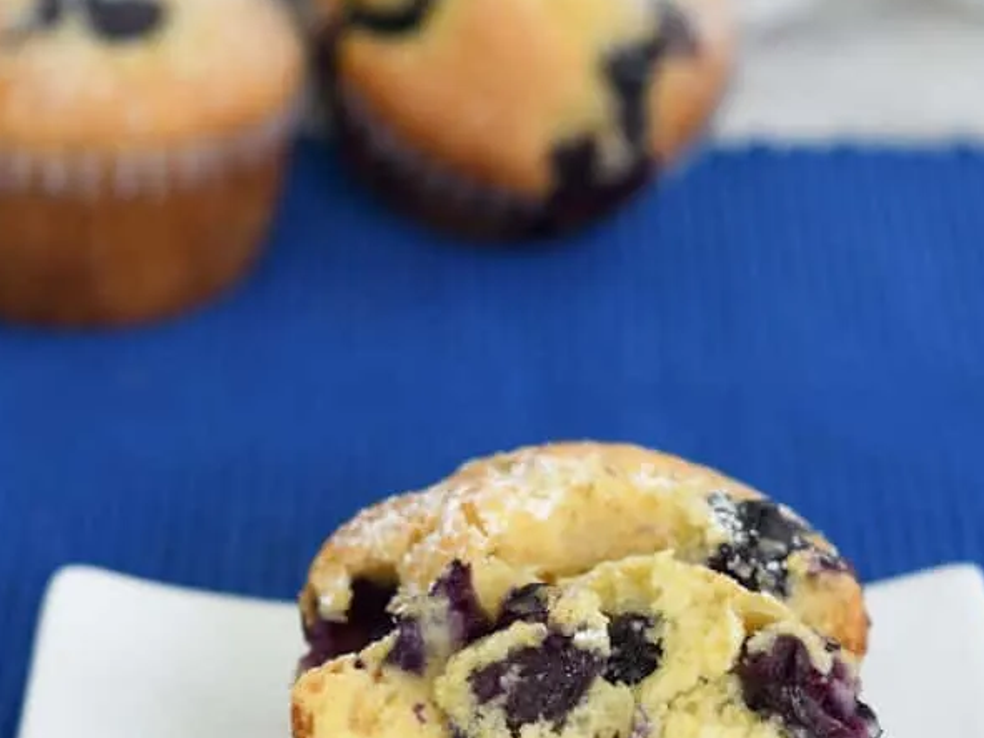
the pleated cupcake wrapper near <433, 169> distance from the blurred background muffin near <515, 27>: 1.4 inches
depth to the pleated cupcake wrapper near <433, 169>: 20.6 inches
camera-to-blurred background muffin near <515, 27> distance: 19.6 inches
